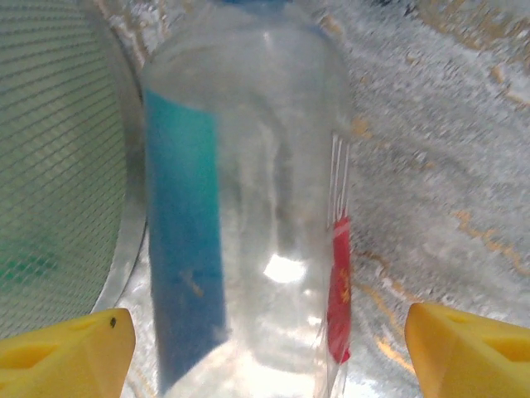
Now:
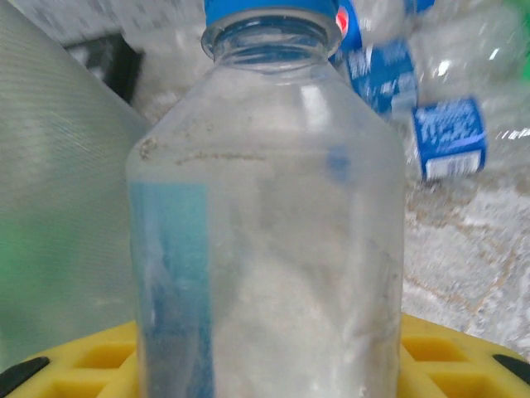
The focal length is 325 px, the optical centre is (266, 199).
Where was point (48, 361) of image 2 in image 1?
on the gripper
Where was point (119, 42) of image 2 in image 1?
out of view
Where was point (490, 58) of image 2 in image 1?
out of view
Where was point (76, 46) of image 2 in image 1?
out of view
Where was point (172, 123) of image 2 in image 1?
moved
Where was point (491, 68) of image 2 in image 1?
out of view
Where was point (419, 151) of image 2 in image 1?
out of view
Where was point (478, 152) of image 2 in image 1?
out of view
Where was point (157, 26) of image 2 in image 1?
out of view
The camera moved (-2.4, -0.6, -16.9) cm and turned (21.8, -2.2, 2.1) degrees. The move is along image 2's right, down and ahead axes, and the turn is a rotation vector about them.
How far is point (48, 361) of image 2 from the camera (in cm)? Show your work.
In image 1: it moves with the camera, so can't triangulate
Depth ≈ 6.3 cm
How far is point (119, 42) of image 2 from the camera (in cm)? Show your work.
In image 1: out of view, so can't triangulate
Depth ≈ 41.7 cm
